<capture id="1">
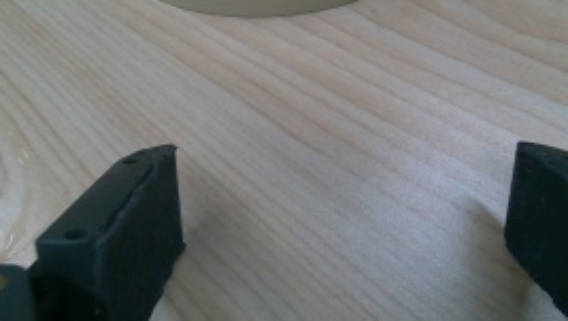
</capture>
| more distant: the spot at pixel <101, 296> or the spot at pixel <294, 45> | the spot at pixel <294, 45> |
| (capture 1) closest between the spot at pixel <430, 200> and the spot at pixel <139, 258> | the spot at pixel <139, 258> |
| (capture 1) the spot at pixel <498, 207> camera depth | 4 inches |
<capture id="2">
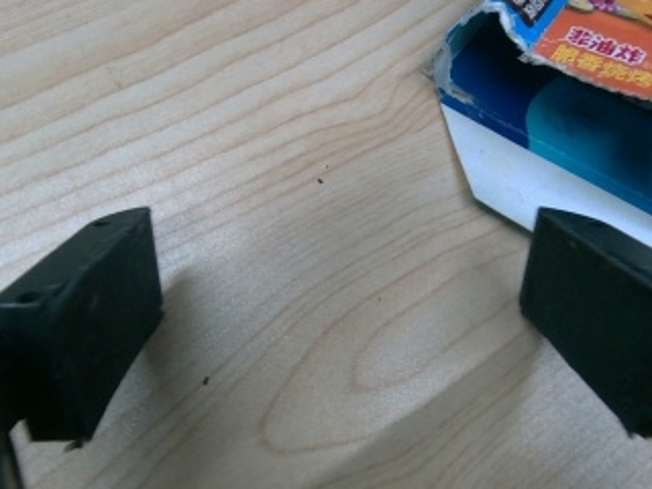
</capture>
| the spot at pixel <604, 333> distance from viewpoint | 3 inches |
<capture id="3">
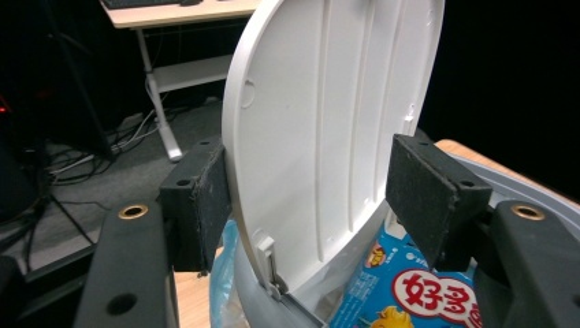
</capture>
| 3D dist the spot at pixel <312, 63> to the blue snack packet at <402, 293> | 9 inches |
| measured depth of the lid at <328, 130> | 5 inches |
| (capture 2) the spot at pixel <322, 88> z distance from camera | 5 inches |
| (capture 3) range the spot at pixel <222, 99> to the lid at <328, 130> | 88 inches |
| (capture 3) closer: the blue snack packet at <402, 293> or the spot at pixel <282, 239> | the spot at pixel <282, 239> |
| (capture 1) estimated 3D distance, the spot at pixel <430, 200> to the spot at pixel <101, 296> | 3 inches |
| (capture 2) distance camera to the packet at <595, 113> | 5 inches |
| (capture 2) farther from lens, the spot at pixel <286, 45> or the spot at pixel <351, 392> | the spot at pixel <286, 45> |
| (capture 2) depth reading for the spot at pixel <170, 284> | 4 inches |
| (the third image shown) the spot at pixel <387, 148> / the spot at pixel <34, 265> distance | 57 inches |
